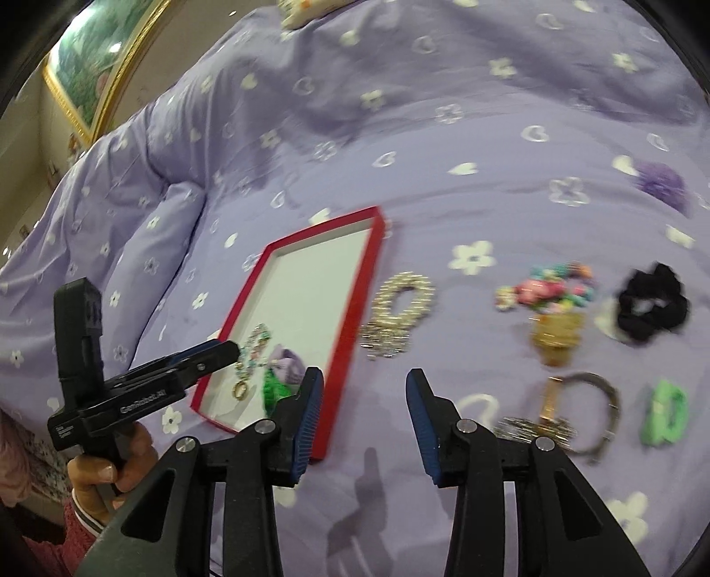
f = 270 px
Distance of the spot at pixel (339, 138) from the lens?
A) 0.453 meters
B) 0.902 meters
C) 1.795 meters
A) 0.453 meters
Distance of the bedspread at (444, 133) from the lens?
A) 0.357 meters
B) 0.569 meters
A) 0.357 meters
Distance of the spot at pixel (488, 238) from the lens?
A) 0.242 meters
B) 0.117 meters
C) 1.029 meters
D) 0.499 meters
A) 0.242 meters
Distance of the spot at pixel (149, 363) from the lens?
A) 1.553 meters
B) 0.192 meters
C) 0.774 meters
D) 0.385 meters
B) 0.192 meters
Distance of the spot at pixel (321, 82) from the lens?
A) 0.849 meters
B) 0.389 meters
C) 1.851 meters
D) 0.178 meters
B) 0.389 meters
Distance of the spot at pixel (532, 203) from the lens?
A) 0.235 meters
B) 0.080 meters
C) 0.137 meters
A) 0.235 meters
